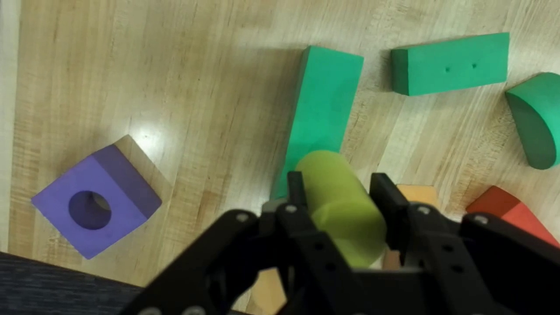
(1) Does the point at 311,192 lie farther from the camera than the point at 115,283?
Solution: No
(2) Find the real distance, not the image one, between the point at 537,198 and the point at 277,156.
Solution: 25.8 centimeters
(3) how far away is the point at 199,124 from the camera in this shot
Solution: 30.4 centimeters
(4) Tell me the distance from the viewpoint to the point at 537,198.
Solution: 31.5 centimeters
